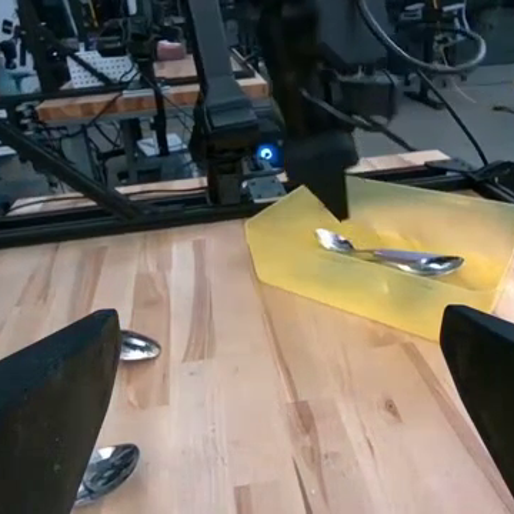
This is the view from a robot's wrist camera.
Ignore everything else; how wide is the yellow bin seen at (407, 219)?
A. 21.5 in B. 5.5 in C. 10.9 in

C.

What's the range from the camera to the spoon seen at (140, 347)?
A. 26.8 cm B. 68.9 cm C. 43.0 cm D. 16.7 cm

C.

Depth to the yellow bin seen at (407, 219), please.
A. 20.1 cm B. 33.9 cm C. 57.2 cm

C.

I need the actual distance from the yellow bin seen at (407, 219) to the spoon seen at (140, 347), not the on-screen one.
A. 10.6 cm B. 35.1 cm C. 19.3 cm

B.

